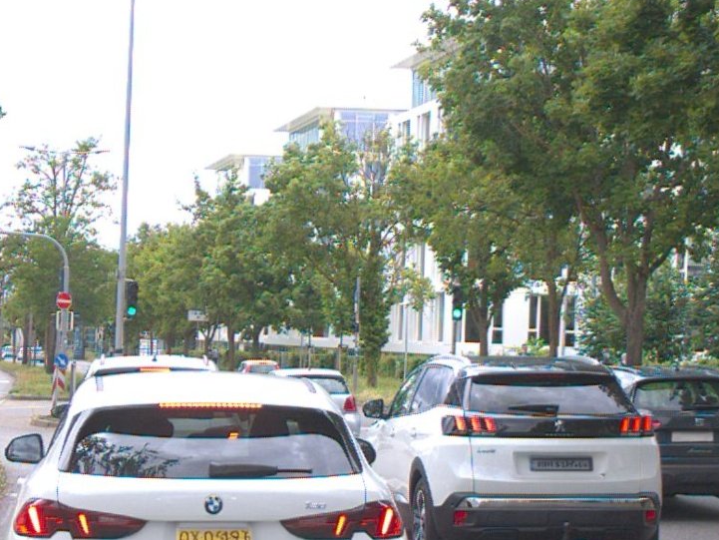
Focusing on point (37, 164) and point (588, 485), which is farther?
point (37, 164)

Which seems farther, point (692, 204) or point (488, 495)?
point (692, 204)

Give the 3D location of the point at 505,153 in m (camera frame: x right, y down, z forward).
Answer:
(2.88, -2.22, 32.95)

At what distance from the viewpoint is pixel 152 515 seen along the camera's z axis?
20.9 feet

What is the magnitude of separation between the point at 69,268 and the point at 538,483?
2161 inches

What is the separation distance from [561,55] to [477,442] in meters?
23.8

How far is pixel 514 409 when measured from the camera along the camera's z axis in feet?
36.8

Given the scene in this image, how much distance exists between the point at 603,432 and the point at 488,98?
21.4 m

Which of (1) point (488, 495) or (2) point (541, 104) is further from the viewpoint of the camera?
(2) point (541, 104)

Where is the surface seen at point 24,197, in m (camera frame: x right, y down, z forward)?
(-16.16, -3.39, 76.89)

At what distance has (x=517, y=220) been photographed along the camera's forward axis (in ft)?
131

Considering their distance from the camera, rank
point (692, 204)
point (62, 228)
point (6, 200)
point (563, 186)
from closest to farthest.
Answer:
1. point (692, 204)
2. point (563, 186)
3. point (62, 228)
4. point (6, 200)

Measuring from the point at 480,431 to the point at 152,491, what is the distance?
521cm

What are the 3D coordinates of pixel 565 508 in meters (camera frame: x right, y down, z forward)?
(1.39, 1.54, 11.03)

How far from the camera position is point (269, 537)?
21.2 feet

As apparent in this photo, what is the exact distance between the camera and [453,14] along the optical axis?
32.7 m

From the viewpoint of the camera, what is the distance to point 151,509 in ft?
20.8

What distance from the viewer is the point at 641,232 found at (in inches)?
1316

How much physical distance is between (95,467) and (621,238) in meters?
27.4

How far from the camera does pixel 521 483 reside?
11.2 metres

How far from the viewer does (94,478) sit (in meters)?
6.43

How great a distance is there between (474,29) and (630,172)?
15.4 ft

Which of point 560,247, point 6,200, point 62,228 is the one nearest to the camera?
point 560,247
